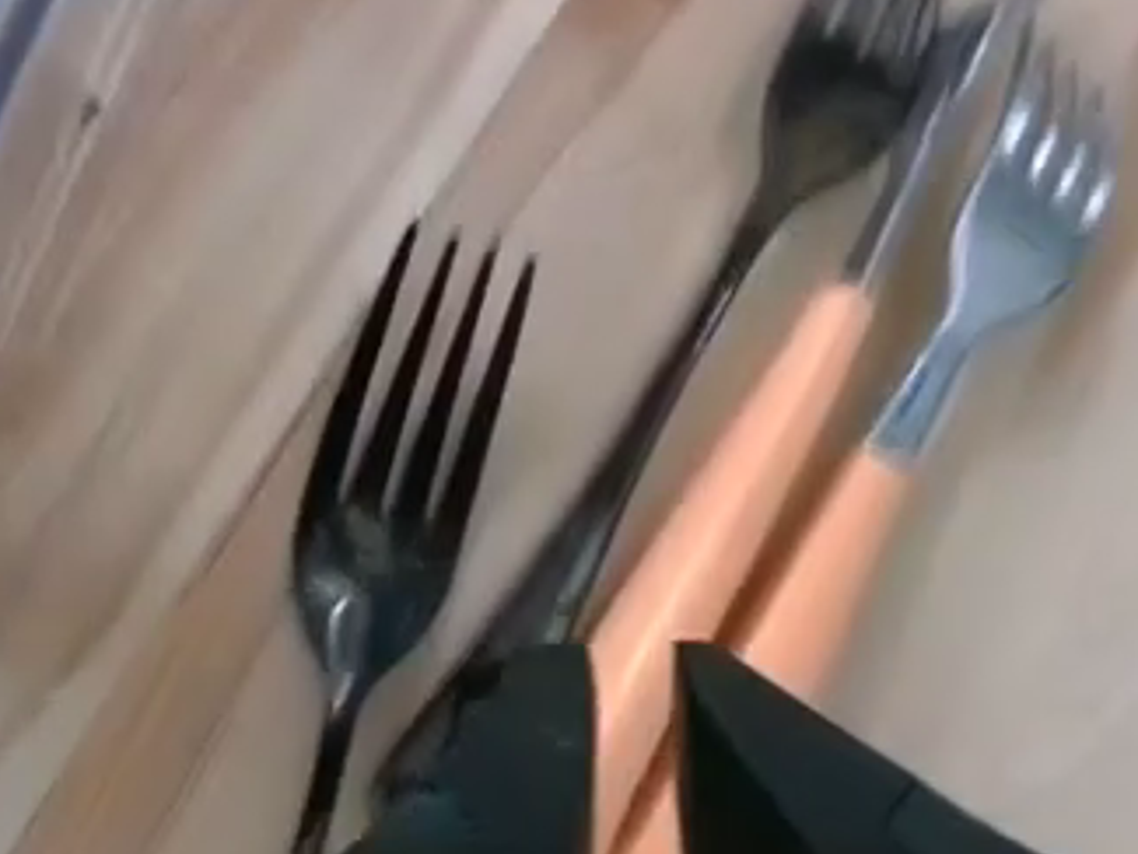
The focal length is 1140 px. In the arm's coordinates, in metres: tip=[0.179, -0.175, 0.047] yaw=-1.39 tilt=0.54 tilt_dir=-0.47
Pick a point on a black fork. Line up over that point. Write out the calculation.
Black fork: at (390, 509)
Spot straight below the gripper: (461, 656)
Gap right in the picture ~ -0.011 m
Gap up in the picture ~ 0.022 m
Picture right, in the arm's axes = (cos(yaw), sin(yaw)) = (cos(-1.39), sin(-1.39)) = (0.180, -0.984)
Picture up, in the arm's axes = (-sin(yaw), cos(yaw)) = (0.984, 0.180)
Move = gap right * picture right + gap up * picture up = -0.011 * (0.180, -0.984) + 0.022 * (0.984, 0.180) = (0.020, 0.015) m
Target = tip + move = (0.179, -0.175) + (0.020, 0.015) = (0.199, -0.160) m
Distance to move = sqrt(0.020**2 + 0.015**2) = 0.025 m
Lined up already (within 0.02 m)? 0.025 >= 0.02, so no
